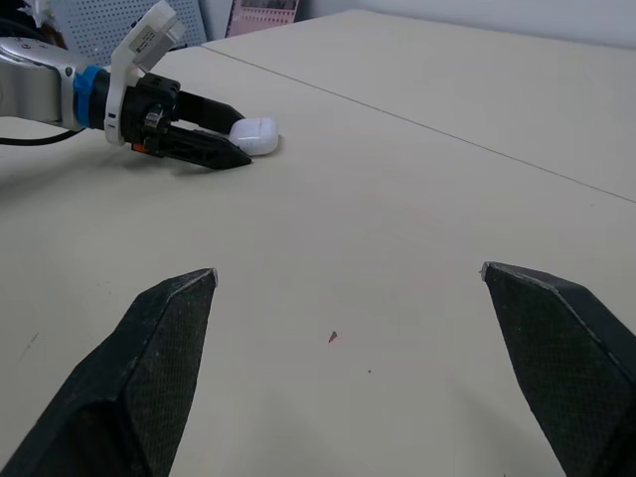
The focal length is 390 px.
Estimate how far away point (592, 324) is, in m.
0.07
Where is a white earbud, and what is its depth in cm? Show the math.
Location: (254, 134)
Endpoints: (229, 136), (277, 136)
Size in the image = 277 - 229 = 48 px
Actual size ≈ 4.4 cm
Distance = focal length × actual size / size in the image = 390 × 4.4 / 48 = 35.8 cm
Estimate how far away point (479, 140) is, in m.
0.34
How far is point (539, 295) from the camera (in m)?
0.08
